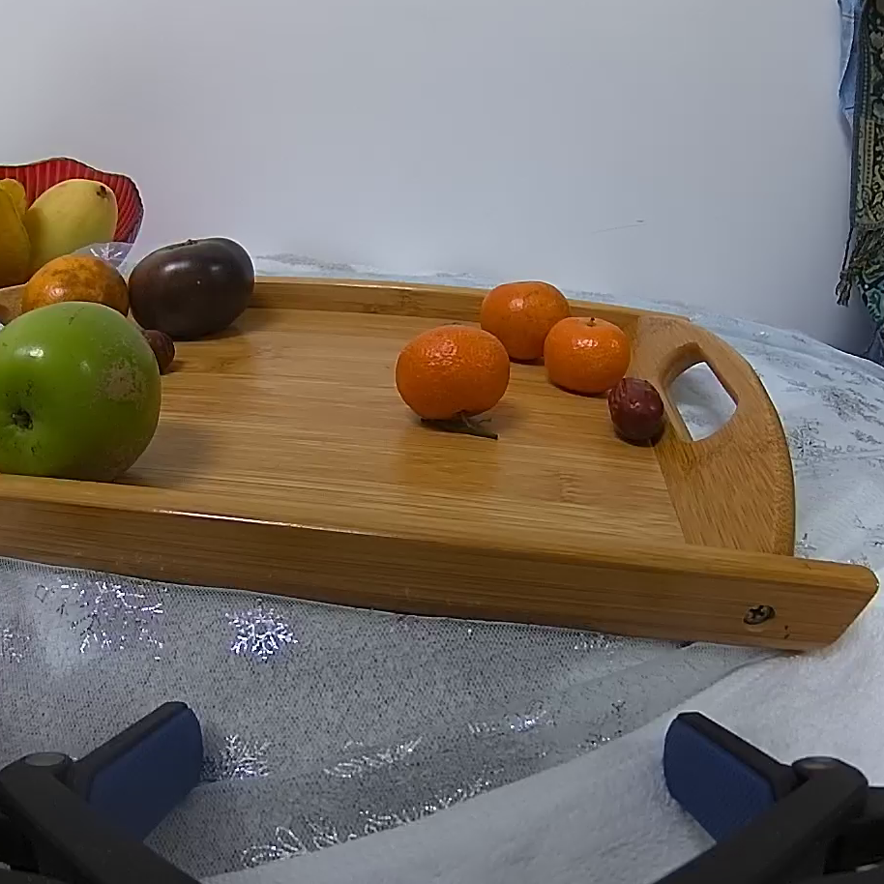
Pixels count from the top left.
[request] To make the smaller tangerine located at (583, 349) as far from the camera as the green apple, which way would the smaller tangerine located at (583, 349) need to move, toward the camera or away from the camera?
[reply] Toward the camera
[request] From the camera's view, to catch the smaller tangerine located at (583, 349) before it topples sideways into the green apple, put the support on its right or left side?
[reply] Left
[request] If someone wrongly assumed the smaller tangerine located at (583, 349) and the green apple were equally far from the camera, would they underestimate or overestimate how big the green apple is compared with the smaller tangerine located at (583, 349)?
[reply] Overestimate
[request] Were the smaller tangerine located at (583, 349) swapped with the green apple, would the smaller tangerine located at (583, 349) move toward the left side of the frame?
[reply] Yes
